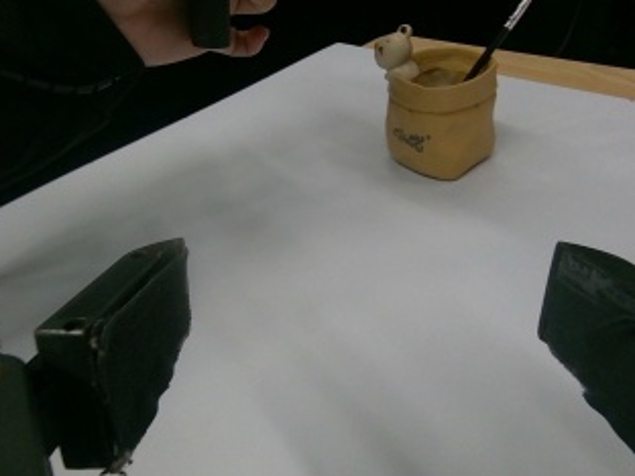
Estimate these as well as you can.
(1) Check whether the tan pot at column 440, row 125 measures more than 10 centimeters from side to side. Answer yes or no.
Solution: no
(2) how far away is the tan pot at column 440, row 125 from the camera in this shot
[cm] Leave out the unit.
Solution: 31.0
